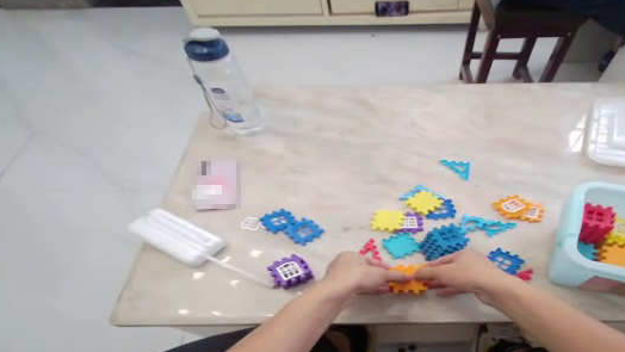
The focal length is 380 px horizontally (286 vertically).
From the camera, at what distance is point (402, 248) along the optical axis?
0.559m

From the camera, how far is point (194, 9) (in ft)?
6.275

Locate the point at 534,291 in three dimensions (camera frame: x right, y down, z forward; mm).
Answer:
(209, 141, 306)

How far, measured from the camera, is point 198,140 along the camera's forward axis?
843mm

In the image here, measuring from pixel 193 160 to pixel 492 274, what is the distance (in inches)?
24.53

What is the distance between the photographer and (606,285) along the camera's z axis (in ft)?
1.366

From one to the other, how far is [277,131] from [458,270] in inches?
22.02

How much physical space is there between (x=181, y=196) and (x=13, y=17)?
235.7cm

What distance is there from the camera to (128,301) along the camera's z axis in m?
0.581

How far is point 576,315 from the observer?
26.3cm

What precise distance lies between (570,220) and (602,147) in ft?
1.154

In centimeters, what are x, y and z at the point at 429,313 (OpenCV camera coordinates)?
(16.1, 25.3, 47.1)

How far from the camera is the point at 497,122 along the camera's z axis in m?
0.776

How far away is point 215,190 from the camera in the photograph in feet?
2.334

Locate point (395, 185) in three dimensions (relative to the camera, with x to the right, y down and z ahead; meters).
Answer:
(0.147, 0.022, 0.662)

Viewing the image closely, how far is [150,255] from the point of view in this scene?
629 mm
